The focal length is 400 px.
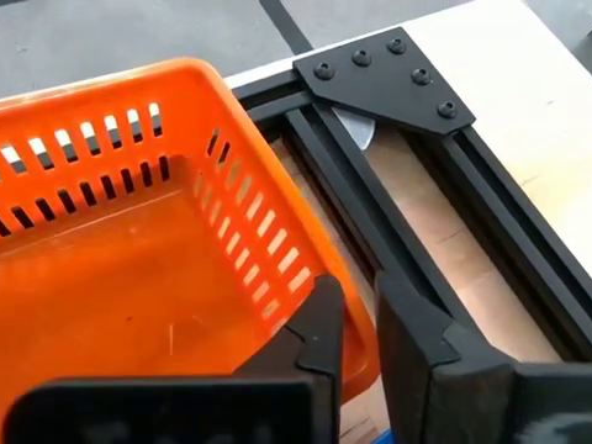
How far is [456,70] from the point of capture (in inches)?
8.76

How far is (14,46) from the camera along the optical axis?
114.3 centimetres

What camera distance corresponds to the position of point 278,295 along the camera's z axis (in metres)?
0.14

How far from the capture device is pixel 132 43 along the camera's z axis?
1.18 meters

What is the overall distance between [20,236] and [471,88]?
22.8 centimetres

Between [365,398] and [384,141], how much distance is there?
0.12 metres

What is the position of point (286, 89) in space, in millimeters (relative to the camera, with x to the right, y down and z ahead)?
(-4, -61, 185)

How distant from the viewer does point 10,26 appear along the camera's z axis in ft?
3.84

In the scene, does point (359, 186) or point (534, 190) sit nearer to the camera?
point (359, 186)

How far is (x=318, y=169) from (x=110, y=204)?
87 millimetres

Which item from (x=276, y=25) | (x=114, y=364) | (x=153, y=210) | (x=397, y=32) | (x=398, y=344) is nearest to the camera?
(x=398, y=344)

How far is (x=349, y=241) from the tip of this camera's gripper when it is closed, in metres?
0.06

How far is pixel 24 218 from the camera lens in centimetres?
15.9

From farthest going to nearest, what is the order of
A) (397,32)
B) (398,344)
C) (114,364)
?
(397,32) > (114,364) > (398,344)

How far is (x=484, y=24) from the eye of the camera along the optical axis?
0.792ft

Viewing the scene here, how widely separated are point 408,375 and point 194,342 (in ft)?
0.35

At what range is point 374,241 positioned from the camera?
15.6cm

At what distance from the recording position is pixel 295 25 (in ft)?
4.14

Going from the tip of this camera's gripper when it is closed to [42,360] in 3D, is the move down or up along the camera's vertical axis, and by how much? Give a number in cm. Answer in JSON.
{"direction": "down", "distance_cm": 3.1}

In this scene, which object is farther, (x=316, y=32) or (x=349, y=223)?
(x=316, y=32)

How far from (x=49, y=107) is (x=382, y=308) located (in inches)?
4.75

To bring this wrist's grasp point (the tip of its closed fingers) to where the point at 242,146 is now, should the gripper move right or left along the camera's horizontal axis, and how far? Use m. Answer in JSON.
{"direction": "left", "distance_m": 0.034}

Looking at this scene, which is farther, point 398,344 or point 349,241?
point 349,241

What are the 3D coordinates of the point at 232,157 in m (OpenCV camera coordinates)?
(-0.022, -0.023, 0.143)

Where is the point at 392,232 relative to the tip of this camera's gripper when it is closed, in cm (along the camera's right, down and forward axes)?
(2.2, -1.5, 5.1)

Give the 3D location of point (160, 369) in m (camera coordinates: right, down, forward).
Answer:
(-0.050, 0.054, 0.150)

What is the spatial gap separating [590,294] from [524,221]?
0.04 metres
